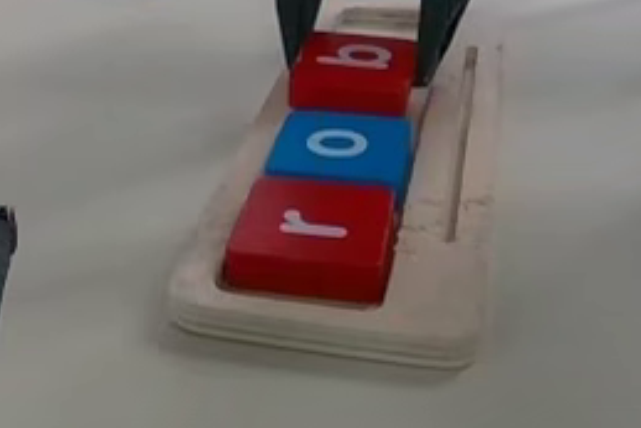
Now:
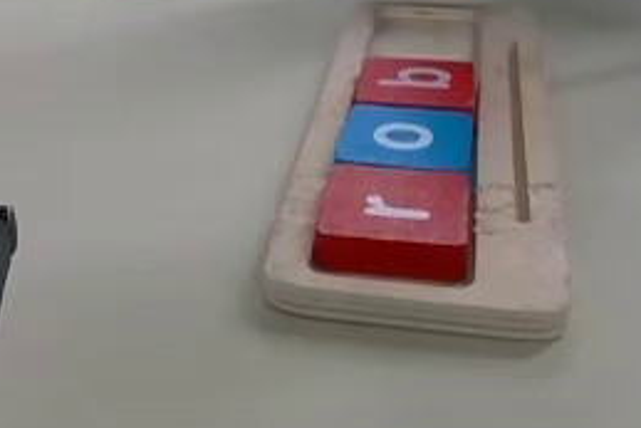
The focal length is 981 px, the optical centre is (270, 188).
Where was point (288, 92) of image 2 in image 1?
[237, 98]
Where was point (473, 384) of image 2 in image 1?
[375, 413]
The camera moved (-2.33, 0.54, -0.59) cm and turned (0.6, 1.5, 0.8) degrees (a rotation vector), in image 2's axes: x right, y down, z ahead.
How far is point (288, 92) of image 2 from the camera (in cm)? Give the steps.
Same point in image 1: (237, 98)
Lens distortion: small
Without the rotation = (237, 98) rotated by (-0.6, -1.5, -0.8) degrees = (210, 109)
Parallax in x = 210 − 288 = -78 px
Pixels from centre = 210 − 270 = -60 px
Depth = (focal length × move right − pixels from centre × move ahead) / parallax = (981 × (-2.33) − (-60) × (-0.59)) / (-78) = (-2285.73 − 35.4) / (-78) = -2321.13 / (-78) = 29.8 cm
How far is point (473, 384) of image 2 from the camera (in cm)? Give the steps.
Same point in image 1: (375, 413)
Lens distortion: small
Without the rotation = (375, 413) rotated by (-0.6, -1.5, -0.8) degrees = (353, 422)
Parallax in x = 353 − 473 = -120 px
Pixels from centre = 353 − 270 = 83 px
Depth = (focal length × move right − pixels from centre × move ahead) / parallax = (981 × (-2.33) − 83 × (-0.59)) / (-120) = (-2285.73 − (-48.97)) / (-120) = -2236.76 / (-120) = 18.6 cm
